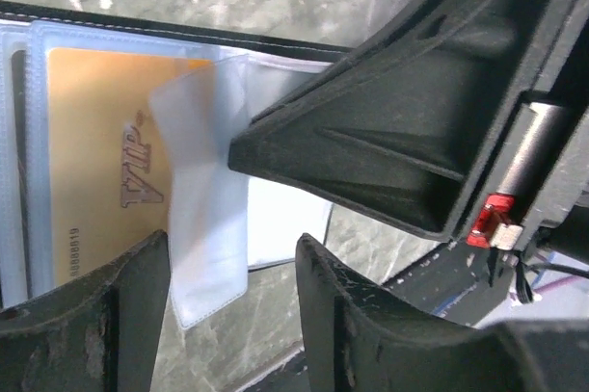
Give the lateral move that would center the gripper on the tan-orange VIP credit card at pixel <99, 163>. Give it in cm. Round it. left: 5
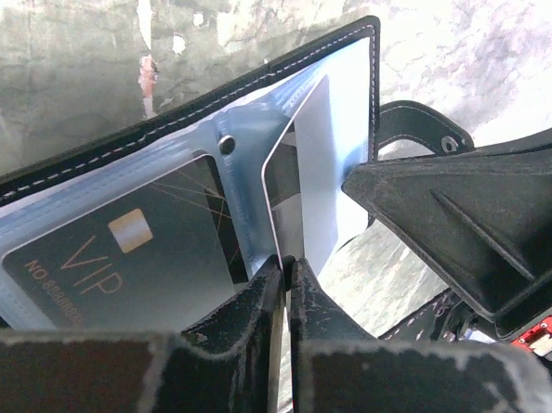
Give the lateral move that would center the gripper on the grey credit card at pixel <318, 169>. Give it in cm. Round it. right: 1
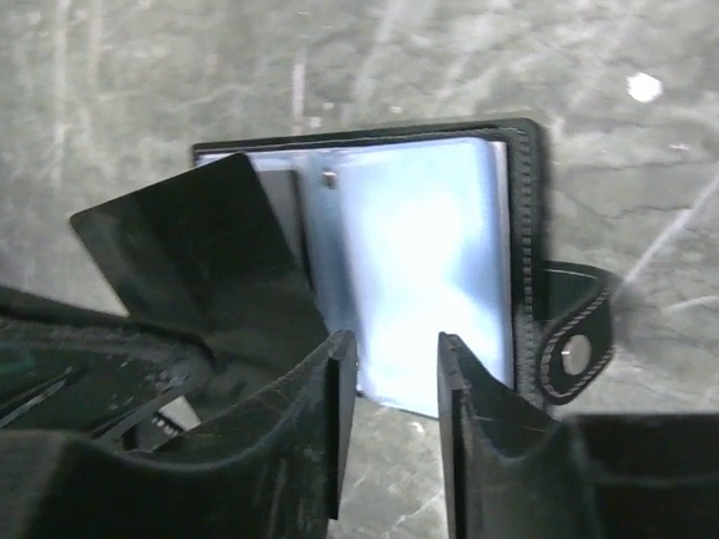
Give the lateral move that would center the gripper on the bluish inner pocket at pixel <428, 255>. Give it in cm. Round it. right: 1
